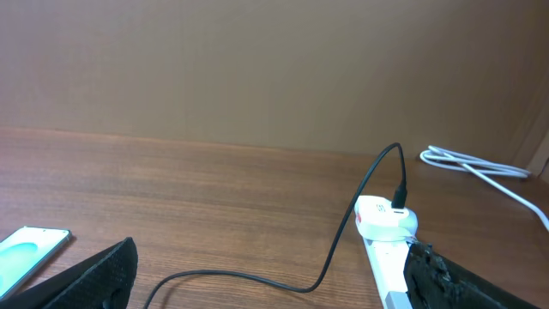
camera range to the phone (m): 0.327
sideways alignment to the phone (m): 0.284 left
